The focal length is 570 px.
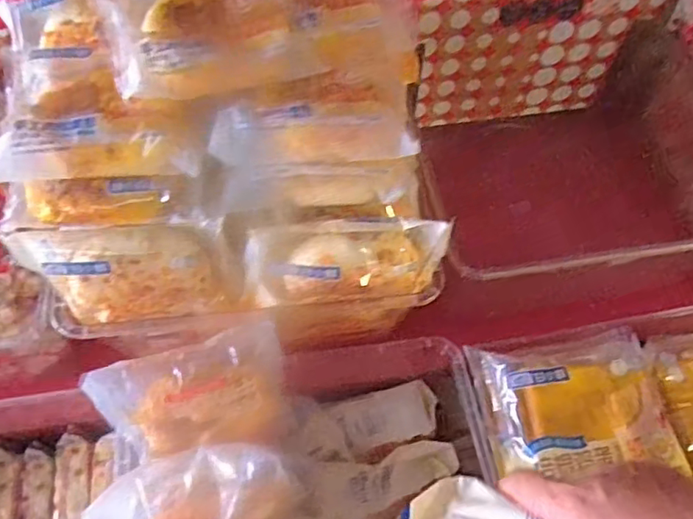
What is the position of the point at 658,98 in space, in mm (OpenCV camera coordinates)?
(352, -182, 647)

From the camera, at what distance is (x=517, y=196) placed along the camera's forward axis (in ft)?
2.64

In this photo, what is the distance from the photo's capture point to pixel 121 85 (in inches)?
14.86

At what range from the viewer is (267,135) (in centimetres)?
36.3

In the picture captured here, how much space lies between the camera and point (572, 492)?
286 millimetres

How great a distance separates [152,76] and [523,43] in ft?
1.36

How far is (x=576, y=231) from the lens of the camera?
0.78 meters

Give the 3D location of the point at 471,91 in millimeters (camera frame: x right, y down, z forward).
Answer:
(144, -195, 664)

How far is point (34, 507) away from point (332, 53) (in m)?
0.47

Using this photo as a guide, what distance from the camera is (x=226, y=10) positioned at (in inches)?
15.87

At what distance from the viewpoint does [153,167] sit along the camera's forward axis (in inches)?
14.44

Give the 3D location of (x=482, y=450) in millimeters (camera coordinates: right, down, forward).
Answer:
(115, 160, 481)

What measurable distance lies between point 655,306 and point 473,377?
327 millimetres

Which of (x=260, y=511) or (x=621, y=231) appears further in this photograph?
(x=621, y=231)

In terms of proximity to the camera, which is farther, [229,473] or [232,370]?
[232,370]

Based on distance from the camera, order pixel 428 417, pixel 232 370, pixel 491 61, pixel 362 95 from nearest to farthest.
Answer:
pixel 362 95 < pixel 232 370 < pixel 428 417 < pixel 491 61

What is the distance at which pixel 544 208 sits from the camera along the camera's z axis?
31.18 inches

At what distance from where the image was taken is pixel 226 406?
1.452 feet

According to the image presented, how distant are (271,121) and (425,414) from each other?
33.0 centimetres

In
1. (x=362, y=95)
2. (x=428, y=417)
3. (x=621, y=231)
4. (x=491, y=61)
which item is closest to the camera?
(x=362, y=95)

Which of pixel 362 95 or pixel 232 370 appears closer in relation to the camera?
pixel 362 95

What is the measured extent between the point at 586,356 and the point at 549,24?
34.2cm

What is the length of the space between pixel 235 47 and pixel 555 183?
1.728 ft
